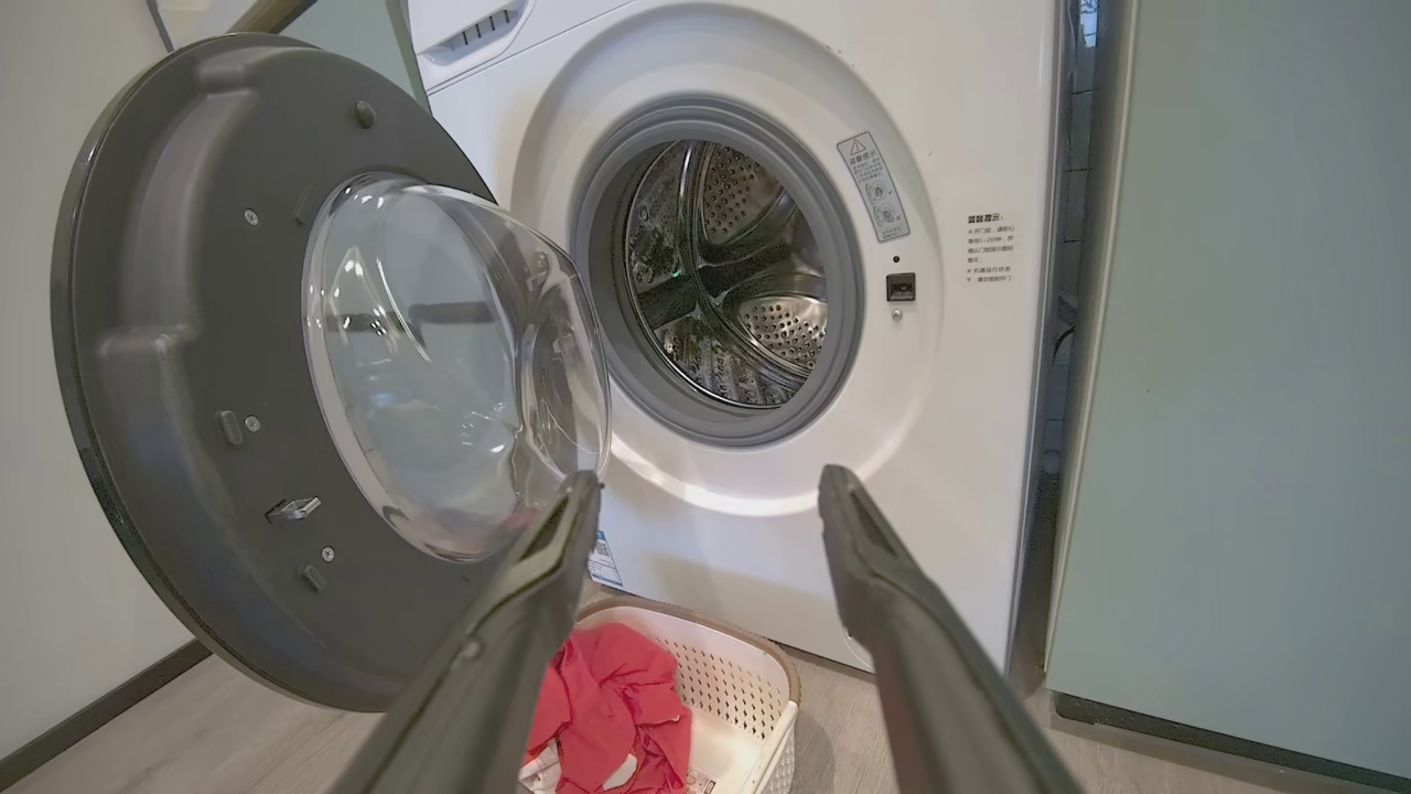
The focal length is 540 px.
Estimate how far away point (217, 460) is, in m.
0.21
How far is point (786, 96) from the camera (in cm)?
41.3
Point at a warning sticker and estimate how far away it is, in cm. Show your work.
Location: (860, 152)
Opposite edges: (853, 137), (897, 237)
Span in the image = sqrt((897 - 853)^2 + (237 - 137)^2) = 109 px
Actual span: about 8.2 cm
Depth = focal length * actual span / span in the image = 540 * 8.2 / 109 = 40.6 cm
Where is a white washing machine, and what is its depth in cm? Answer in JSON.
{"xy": [776, 161], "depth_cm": 43.5}
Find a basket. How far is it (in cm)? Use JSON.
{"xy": [736, 679], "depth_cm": 58.9}
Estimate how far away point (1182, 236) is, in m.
0.32
